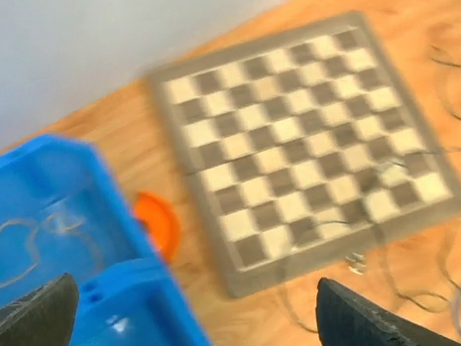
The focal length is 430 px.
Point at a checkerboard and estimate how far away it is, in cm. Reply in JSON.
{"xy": [305, 144], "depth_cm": 48.5}
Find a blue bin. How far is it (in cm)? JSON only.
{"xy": [28, 221], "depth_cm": 47.0}
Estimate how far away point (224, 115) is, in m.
0.495
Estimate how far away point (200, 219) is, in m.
0.461
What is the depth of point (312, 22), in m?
0.535
